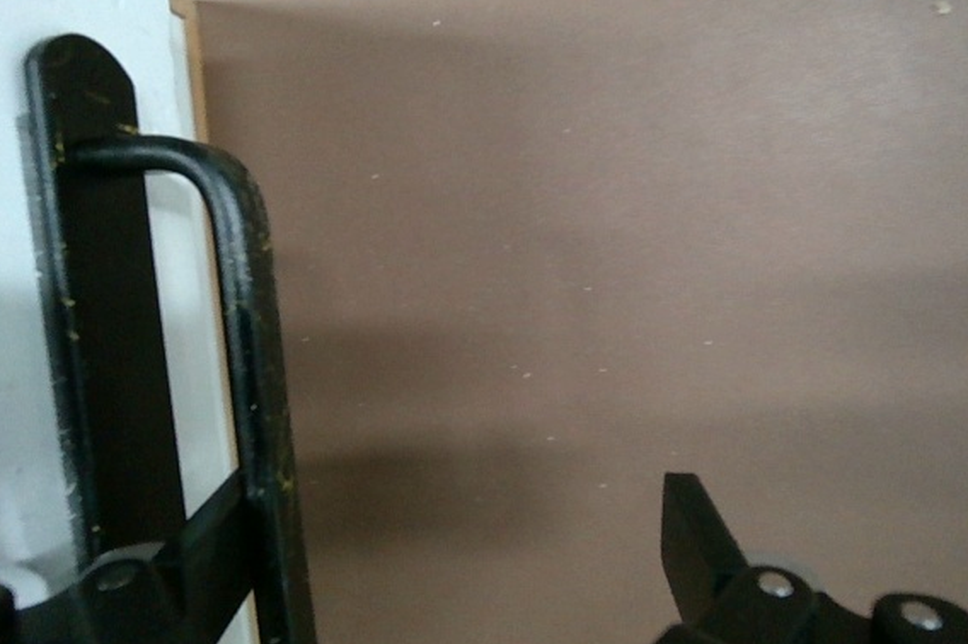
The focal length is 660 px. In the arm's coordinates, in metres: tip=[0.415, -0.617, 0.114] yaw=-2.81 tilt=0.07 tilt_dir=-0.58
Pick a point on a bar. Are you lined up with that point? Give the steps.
Bar: at (253, 356)
Going straight down, the gripper lands at: (500, 395)
Error right in the image ≈ -0.036 m
Error up in the image ≈ 0.046 m
Image right, in the arm's axes = (cos(yaw), sin(yaw)) = (cos(-2.81), sin(-2.81)) = (-0.946, -0.326)
Image up, in the arm's axes = (-sin(yaw), cos(yaw)) = (0.326, -0.946)
Move = error right × image right + error up × image up = -0.036 × (-0.946, -0.326) + 0.046 × (0.326, -0.946) = (0.049, -0.032) m
Target = tip + move = (0.415, -0.617) + (0.049, -0.032) = (0.464, -0.649) m
Length of the move = √(0.049² + (-0.032)²) = 0.059 m
Lined up (within 0.02 m)? 0.059 ≥ 0.02, so no
